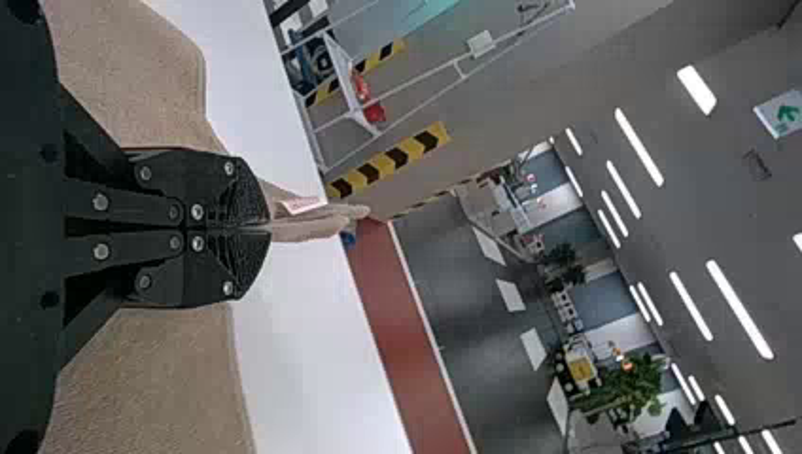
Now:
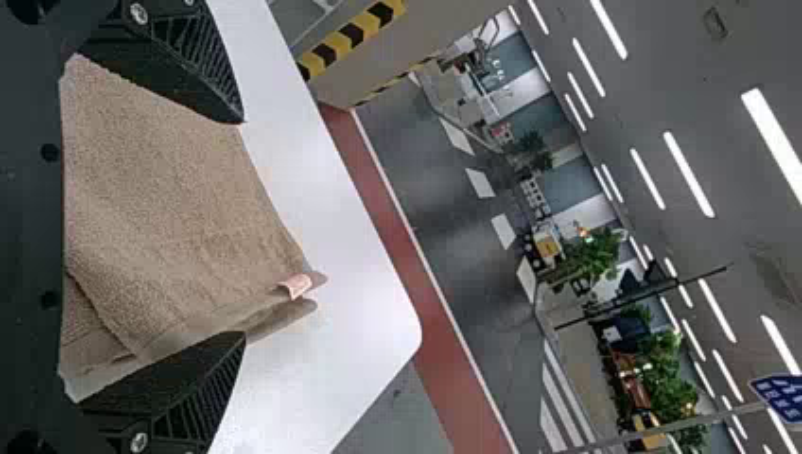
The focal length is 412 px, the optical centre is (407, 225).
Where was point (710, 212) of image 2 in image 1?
[767, 353]
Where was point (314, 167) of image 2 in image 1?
[349, 383]
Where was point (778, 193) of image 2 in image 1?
out of view
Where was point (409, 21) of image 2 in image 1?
[453, 148]
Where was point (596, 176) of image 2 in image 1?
[632, 295]
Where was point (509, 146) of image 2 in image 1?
[541, 256]
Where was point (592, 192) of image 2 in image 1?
[628, 310]
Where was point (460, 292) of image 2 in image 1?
[484, 420]
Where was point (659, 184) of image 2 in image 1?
[704, 313]
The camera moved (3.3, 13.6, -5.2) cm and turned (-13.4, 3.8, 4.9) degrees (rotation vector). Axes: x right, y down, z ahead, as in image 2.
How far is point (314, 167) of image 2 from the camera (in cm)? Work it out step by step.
In image 1: (349, 383)
Lens distortion: small
Without the rotation = (349, 383) rotated by (13.4, -3.8, -4.9) degrees = (334, 286)
Disparity in y = 286 - 167 = 119 px
Pixels from centre = 286 - 225 = 61 px
Depth = (focal length * move down - pixels from centre * move ahead) / disparity = (412 * 13.6 - 61 * (-5.2)) / 119 = (5603.2 - (-317.2)) / 119 = 5920.4 / 119 = 49.8 cm
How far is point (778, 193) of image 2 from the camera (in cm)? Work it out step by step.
In image 1: out of view, so can't triangulate
Depth ~ 363.0 cm
